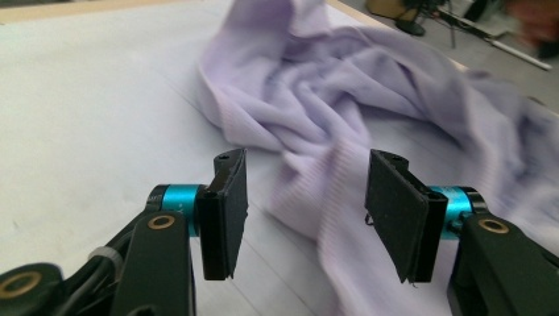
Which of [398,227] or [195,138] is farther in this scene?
[195,138]

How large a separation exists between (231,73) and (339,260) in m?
0.154

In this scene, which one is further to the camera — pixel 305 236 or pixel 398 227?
pixel 305 236

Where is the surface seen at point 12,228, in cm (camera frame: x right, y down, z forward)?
(-12.7, 3.3, 13.5)

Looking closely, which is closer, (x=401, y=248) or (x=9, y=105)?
(x=401, y=248)

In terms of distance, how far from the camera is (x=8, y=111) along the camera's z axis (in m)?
0.180

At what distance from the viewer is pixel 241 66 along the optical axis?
0.732 feet

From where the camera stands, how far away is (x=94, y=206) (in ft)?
0.493

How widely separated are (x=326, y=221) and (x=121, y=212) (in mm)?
107

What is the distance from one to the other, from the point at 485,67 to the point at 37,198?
2.716 meters

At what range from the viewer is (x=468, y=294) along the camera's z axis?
6.3 cm

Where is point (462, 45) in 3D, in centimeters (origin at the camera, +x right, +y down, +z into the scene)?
(153.4, -95.0, 239.0)

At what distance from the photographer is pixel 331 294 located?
14.6 cm

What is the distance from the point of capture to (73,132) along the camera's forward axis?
0.179 metres

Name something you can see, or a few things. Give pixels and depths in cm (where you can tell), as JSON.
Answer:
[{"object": "white mat", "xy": [85, 99], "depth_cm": 20.1}, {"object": "lilac garment", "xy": [368, 112]}]

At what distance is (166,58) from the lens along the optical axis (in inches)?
10.08

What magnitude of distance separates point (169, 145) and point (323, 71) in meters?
0.148

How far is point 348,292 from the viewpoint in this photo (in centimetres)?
12.7
